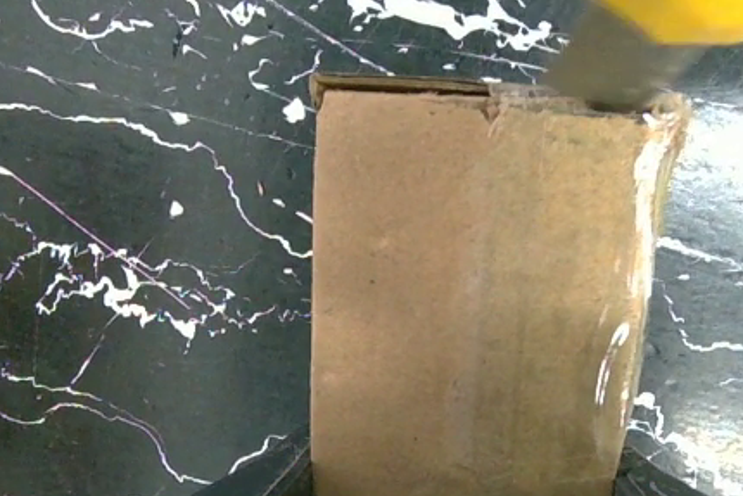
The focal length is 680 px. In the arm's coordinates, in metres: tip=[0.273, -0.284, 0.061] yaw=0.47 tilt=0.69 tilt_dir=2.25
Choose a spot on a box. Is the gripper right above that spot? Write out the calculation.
Box: at (488, 218)
Going straight down, the gripper lands at: (456, 432)
Offset right in the picture ≈ 0.011 m
Offset up in the picture ≈ 0.047 m
Picture right, in the arm's axes = (cos(yaw), sin(yaw)) = (cos(0.47), sin(0.47)) = (0.892, 0.453)
Picture up, in the arm's axes = (-sin(yaw), cos(yaw)) = (-0.453, 0.892)
Move = offset right * picture right + offset up * picture up = 0.011 * (0.892, 0.453) + 0.047 * (-0.453, 0.892) = (-0.011, 0.047) m
Goal = tip + move = (0.273, -0.284) + (-0.011, 0.047) = (0.262, -0.237) m
Distance to move = sqrt((-0.011)^2 + 0.047^2) = 0.048 m
Lined up (within 0.02 m)? 0.048 >= 0.02, so no
